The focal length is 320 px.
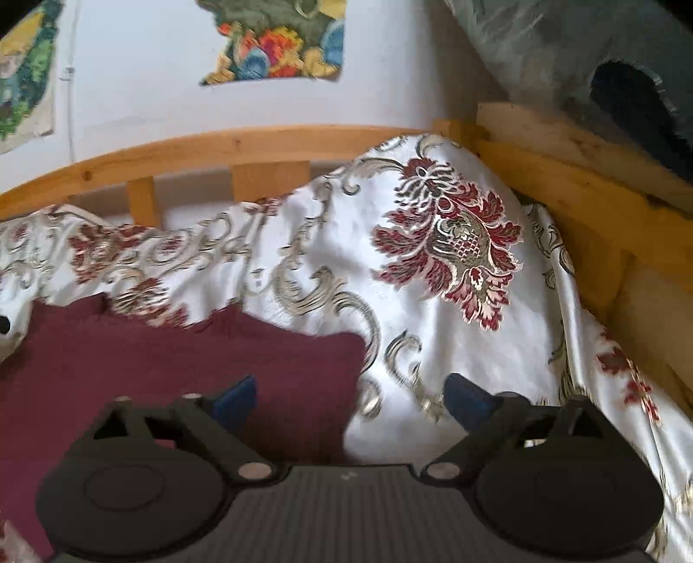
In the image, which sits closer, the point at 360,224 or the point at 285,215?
the point at 360,224

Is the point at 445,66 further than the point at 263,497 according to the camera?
Yes

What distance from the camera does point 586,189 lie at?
247mm

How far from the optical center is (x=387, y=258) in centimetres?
28.8

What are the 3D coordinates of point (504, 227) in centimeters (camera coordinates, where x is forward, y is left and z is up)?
(30.5, -16.3, 7.6)

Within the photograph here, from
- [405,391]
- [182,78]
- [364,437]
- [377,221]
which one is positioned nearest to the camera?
[364,437]

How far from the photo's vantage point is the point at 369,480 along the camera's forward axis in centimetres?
5.5

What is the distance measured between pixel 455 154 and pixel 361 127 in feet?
0.596

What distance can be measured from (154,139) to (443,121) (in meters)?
0.510

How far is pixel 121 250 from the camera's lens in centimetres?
40.9

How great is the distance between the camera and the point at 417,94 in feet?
1.589

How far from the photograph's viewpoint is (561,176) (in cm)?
28.3

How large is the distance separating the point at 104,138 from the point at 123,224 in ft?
0.662

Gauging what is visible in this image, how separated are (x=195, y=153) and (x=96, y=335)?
0.316 meters

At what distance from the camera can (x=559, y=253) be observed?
254mm

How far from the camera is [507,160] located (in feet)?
1.243

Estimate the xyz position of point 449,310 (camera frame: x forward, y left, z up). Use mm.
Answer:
(250, -80, -9)

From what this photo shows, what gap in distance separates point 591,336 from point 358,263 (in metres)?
0.222

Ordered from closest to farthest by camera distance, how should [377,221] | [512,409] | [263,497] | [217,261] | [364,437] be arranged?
[263,497] → [512,409] → [364,437] → [377,221] → [217,261]

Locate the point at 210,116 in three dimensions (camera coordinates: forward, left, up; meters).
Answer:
(0.455, 0.243, 0.320)

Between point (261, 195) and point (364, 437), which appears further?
point (261, 195)

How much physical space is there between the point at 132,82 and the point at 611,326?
2.634 feet

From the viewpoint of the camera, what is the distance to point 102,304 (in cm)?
29.7
